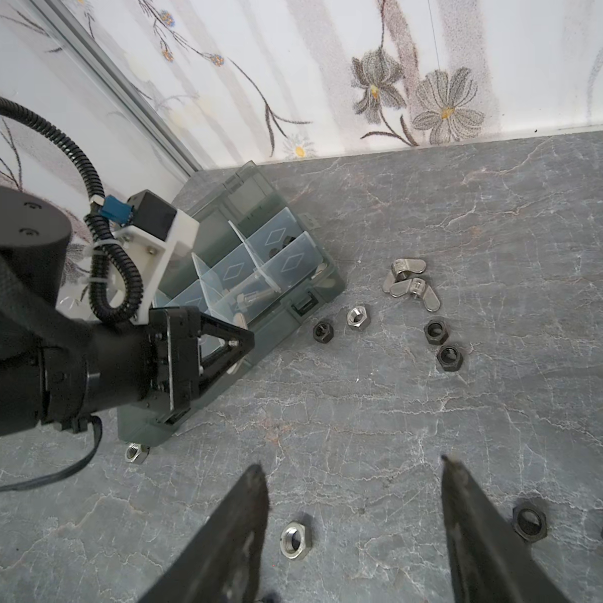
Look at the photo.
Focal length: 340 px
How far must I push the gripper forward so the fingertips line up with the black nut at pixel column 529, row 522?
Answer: 3.1 inches in the pointing direction.
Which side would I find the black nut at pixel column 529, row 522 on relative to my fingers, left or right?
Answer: It's right for the black nut at pixel column 529, row 522.
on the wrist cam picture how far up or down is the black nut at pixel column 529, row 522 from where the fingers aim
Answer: Roughly 6.1 inches down.
